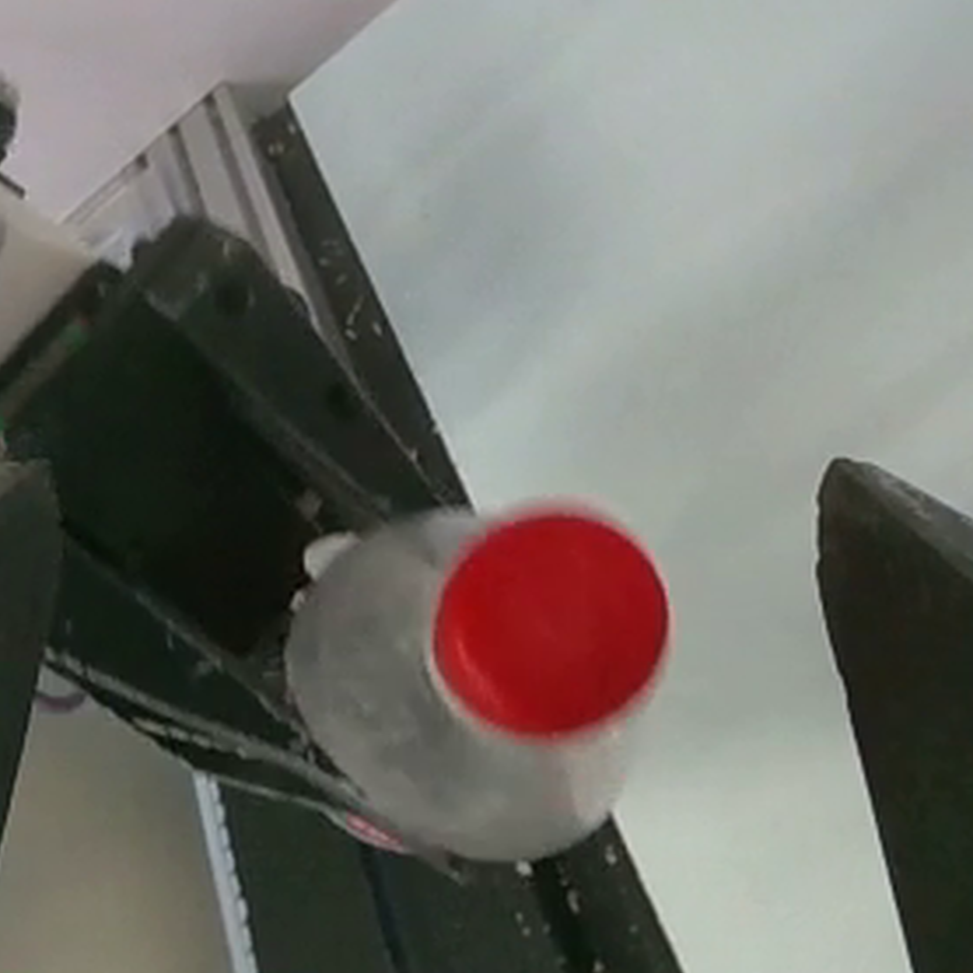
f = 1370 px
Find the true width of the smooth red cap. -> 3.1cm.
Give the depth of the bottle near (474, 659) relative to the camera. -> 18.1cm.
